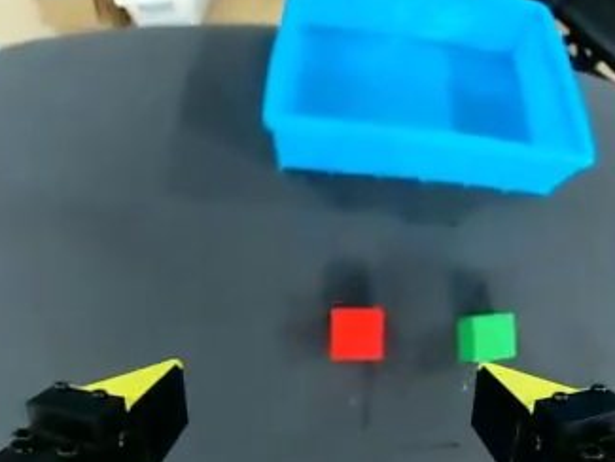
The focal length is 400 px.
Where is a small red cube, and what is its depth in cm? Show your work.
Location: (356, 330)
Edges: (328, 335), (383, 335)
Apparent size = 383 - 328 = 55 px
True size: about 3.3 cm
Distance from the camera = focal length * true size / apparent size = 400 * 3.3 / 55 = 24.0 cm
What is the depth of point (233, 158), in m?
0.295
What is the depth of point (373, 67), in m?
0.331
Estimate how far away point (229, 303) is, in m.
0.259
